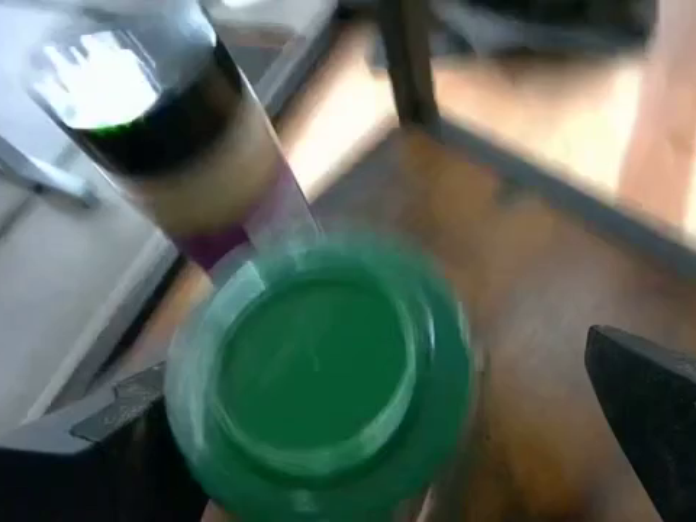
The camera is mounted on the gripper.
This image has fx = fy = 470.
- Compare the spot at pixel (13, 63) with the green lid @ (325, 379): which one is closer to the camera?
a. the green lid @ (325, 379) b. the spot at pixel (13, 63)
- a
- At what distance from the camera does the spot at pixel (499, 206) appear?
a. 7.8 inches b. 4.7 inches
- a
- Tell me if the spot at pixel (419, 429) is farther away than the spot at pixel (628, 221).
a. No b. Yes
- a
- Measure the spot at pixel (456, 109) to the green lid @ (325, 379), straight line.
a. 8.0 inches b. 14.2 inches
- b
